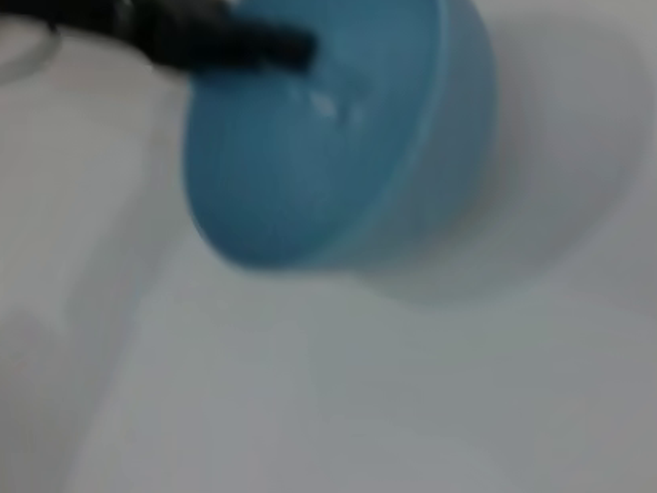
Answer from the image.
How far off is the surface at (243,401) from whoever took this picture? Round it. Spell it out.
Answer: Forty-five centimetres
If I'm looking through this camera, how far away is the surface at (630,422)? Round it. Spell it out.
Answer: Thirty-four centimetres
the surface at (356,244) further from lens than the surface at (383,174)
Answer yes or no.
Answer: No
